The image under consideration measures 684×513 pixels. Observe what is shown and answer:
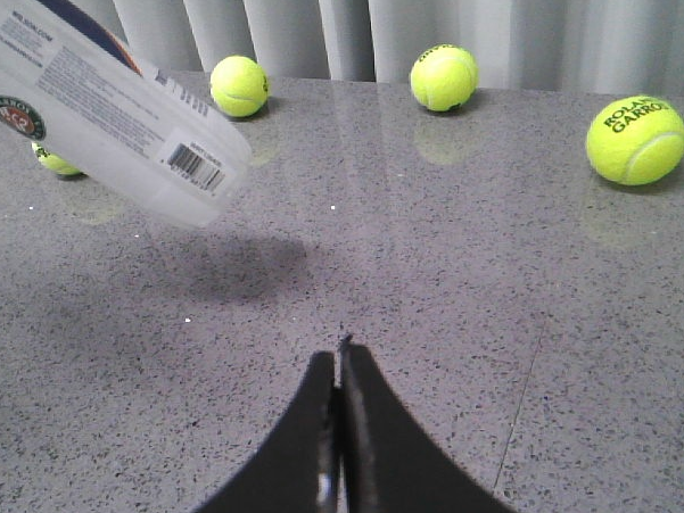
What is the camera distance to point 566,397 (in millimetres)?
312

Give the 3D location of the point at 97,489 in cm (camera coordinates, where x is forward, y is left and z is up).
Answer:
(30.4, 13.1, -12.4)

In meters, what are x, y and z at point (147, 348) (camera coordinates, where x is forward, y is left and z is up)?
(0.380, 0.131, -0.062)

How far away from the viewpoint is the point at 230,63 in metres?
0.62

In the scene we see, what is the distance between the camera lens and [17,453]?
32.8 centimetres

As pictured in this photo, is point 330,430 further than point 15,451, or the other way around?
point 15,451

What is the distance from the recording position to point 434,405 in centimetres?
31.7

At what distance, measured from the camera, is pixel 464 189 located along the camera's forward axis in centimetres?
47.9

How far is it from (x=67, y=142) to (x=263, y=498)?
0.958 ft

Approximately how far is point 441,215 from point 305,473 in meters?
0.40

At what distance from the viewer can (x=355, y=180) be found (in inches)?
20.24

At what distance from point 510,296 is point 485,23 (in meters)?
0.37

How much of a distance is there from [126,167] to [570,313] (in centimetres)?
28.2

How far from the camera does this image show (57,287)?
0.45 m

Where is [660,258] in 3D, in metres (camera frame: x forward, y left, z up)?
(0.385, -0.214, -0.001)

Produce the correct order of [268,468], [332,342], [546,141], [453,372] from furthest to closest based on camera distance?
[546,141], [332,342], [453,372], [268,468]

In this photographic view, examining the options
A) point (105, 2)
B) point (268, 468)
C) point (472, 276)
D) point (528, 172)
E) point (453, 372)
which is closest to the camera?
point (268, 468)

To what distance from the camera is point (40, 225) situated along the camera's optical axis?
1.708 ft

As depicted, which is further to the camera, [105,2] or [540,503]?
[105,2]

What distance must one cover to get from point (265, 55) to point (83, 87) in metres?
0.50

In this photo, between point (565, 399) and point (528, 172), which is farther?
point (528, 172)

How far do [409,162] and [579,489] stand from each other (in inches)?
12.85

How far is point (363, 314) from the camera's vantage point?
379mm
